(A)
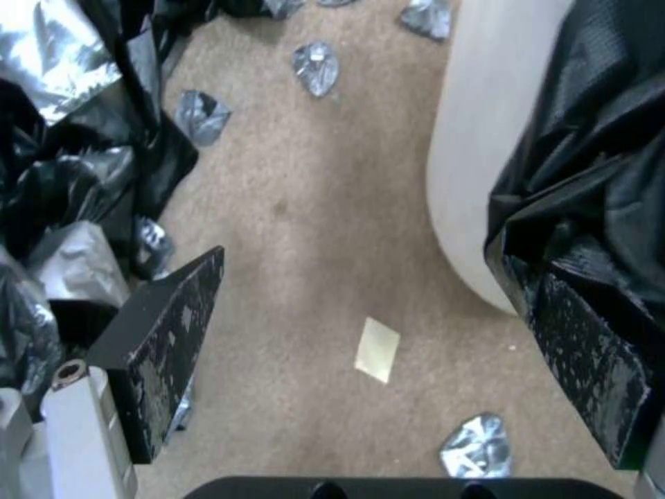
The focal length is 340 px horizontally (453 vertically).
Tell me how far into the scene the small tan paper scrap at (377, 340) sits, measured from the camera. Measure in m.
about 0.342 metres
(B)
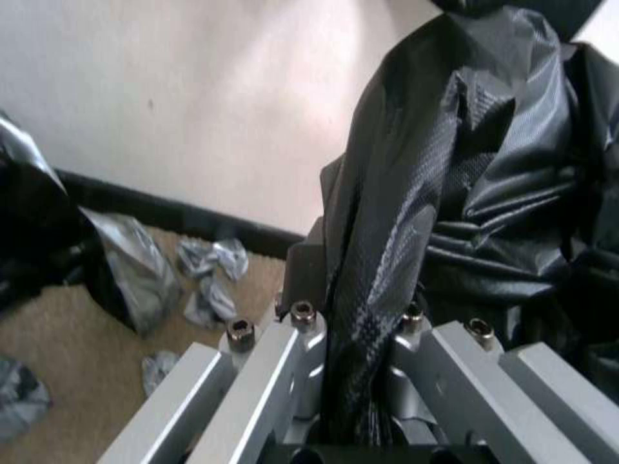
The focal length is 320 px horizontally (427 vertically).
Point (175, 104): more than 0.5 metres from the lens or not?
no
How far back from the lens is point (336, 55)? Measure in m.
about 0.361 metres
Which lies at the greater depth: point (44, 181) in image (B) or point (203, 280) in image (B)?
point (203, 280) in image (B)
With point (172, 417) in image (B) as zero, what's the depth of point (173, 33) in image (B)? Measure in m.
about 0.258 metres
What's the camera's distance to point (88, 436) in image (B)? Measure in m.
about 0.339 metres
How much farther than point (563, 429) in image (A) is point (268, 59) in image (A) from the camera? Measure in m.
about 0.102 metres
